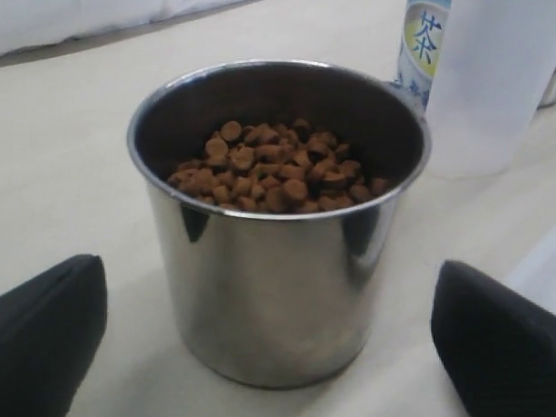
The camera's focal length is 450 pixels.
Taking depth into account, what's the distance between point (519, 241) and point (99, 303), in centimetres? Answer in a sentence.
distance from point (519, 241) to point (99, 303) is roughly 17.4 cm
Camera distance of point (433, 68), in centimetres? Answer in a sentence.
Measured from the camera, point (433, 68) is 20.3 cm away.
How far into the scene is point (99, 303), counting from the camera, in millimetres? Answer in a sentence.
Point (99, 303) lies at roughly 117 mm from the camera.
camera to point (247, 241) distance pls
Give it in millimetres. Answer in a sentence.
From the lens, point (247, 241) is about 103 mm away.
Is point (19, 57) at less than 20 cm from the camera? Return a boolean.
false
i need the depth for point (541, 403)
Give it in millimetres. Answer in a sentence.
The distance between the lens and point (541, 403) is 78 mm.
